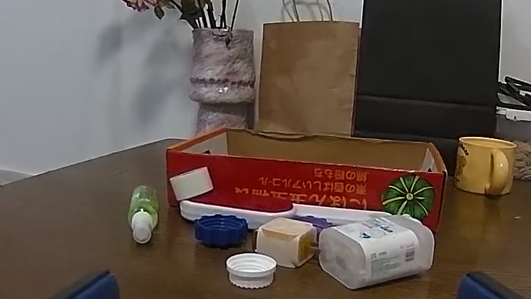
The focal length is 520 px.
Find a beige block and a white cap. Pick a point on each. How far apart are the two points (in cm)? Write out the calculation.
Beige block: pixel (286, 241), depth ≈ 46.4 cm
White cap: pixel (251, 269), depth ≈ 42.2 cm
Difference in the image plane ≈ 3.3 cm
Depth difference = 46.4 − 42.2 = 4.2 cm
Distance = √(difference in the image plane² + depth difference²) = √(3.3² + 4.2²) = 5.3 cm
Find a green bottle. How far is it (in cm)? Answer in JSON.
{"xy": [143, 212], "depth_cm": 52.1}
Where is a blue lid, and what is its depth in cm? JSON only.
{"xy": [221, 230], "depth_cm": 50.2}
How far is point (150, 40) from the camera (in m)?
1.18
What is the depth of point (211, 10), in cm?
100.7
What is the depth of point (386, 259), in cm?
42.4
